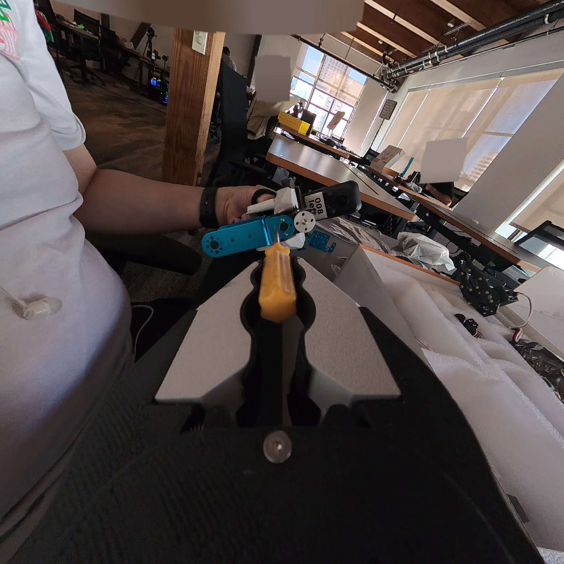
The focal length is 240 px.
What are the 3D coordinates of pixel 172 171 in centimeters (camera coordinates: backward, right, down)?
(-212.7, -98.1, -99.2)

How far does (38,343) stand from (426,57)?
24.535 ft

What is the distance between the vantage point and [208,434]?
52 millimetres

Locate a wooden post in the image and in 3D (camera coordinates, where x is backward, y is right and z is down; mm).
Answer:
(192, 107), at (-1855, -701, -1371)

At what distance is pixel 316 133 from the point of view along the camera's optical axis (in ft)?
11.049

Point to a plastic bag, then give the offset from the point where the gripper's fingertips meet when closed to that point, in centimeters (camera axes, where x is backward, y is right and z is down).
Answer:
(424, 247), offset (-56.2, 43.2, -9.1)

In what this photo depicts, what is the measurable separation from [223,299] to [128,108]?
19.333 ft

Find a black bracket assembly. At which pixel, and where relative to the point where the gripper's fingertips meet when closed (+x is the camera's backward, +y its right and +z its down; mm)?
(482, 290), offset (-217, 315, 26)

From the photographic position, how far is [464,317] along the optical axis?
0.326 metres

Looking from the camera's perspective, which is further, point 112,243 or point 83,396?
point 112,243

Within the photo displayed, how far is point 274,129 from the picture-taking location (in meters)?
2.946

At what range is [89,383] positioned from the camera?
0.621 feet

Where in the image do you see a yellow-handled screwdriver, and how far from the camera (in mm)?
(277, 287), 100 mm

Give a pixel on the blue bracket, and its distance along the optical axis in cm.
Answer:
(241,236), 22.8 cm

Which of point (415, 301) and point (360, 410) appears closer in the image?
point (360, 410)

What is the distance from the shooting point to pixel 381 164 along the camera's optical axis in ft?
10.724

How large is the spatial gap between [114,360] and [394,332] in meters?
0.274

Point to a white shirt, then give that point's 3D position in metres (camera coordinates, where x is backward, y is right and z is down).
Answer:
[36,213], at (-0.199, -0.206, -0.057)

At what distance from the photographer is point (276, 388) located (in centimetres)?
20.0

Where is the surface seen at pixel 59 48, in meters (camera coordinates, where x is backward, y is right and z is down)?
(-3.990, -3.752, -3.940)

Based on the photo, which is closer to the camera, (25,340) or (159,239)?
(25,340)

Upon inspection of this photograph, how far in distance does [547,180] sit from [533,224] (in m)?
0.551

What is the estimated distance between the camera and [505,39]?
159.96 inches
